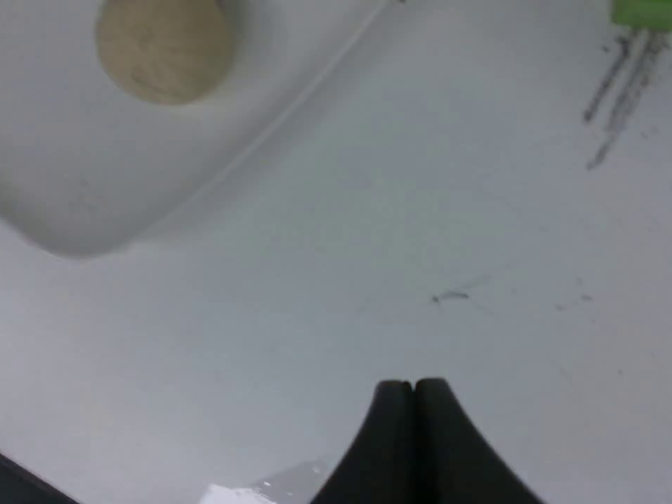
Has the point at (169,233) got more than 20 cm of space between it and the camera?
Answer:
Yep
